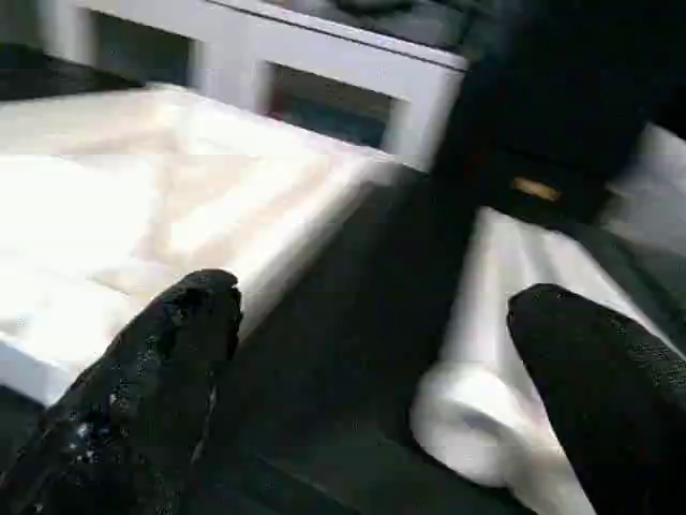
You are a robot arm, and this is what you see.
Along the viewing direction, how far away is the legs located at [505, 353]? Measure in metres. Leave out the unit. 0.29
Is the point at [620, 344] nearer the camera than the point at [297, 175] is? Yes.
Of the point at [532, 201] and the point at [194, 303], which one is farther from the camera? point at [532, 201]
dist the legs located at [505, 353] to the point at [297, 175]? Measure in metres. Leave out the unit. 0.35
Say which is nearer to the lens: the point at [222, 304] or the point at [177, 470]. point at [177, 470]
If I drew a straight line from the point at [532, 201] to the point at [194, 303], how long would it be? Measure in metres. Leave out the unit. 0.84
